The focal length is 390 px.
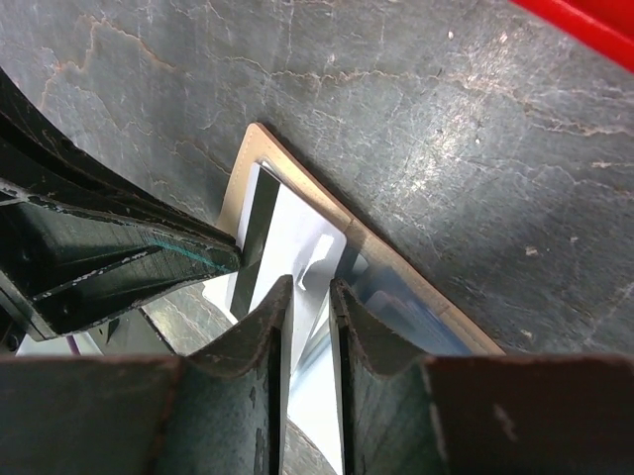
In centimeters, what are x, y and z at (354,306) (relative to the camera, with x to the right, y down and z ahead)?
(1.1, 1.9, 11.0)

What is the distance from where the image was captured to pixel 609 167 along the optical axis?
0.090m

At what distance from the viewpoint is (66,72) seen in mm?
254

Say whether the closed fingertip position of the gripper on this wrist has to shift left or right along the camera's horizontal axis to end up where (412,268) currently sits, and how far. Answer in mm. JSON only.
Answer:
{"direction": "right", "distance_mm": 35}

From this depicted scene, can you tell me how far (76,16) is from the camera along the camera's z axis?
22.4 centimetres

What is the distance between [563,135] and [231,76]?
0.403 ft

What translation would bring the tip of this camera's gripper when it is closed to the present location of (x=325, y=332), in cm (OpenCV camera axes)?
(0.6, 2.0, 0.8)

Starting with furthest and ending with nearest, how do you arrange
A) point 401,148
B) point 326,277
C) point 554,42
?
point 326,277 → point 401,148 → point 554,42

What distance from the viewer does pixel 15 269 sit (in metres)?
0.138

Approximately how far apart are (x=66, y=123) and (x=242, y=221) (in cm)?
19.5

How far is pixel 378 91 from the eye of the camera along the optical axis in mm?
121

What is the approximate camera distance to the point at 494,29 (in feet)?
0.316

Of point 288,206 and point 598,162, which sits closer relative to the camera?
point 598,162

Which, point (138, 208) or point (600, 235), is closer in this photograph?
point (600, 235)

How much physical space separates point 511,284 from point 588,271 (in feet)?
0.064

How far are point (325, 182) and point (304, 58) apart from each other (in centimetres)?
4.4

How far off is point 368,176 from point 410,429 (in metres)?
0.103

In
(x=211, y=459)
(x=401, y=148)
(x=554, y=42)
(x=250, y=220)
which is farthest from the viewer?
(x=250, y=220)

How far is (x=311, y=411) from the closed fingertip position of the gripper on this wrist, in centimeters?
6.6

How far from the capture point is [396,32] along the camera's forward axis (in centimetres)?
11.2

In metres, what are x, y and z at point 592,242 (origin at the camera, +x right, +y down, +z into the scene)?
(0.070, 0.001, 0.097)

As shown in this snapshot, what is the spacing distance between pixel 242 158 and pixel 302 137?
0.033 m

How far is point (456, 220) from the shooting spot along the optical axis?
0.118 meters

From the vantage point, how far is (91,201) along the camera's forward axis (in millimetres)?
141

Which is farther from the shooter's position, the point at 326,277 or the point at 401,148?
the point at 326,277

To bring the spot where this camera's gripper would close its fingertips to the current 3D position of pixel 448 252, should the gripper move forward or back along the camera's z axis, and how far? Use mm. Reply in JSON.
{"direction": "back", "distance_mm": 27}

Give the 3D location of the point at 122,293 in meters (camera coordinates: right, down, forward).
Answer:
(-0.083, 0.024, 0.167)
